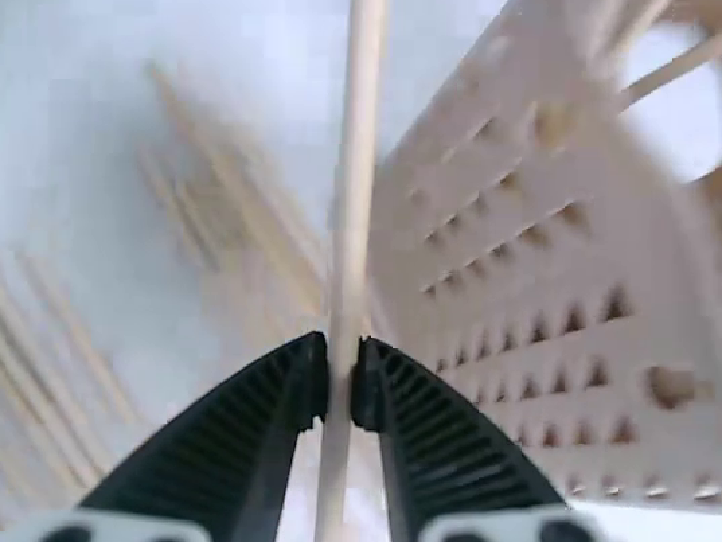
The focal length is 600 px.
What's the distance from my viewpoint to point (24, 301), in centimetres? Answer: Roughly 23.6 centimetres.
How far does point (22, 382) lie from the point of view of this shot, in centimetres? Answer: I'd estimate 22.8 centimetres.
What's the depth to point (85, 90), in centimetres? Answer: 26.4 centimetres, roughly.
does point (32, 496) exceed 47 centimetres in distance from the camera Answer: no
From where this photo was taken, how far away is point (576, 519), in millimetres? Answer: 79 millimetres or so.
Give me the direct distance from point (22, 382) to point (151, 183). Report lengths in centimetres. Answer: Just about 9.4 centimetres.
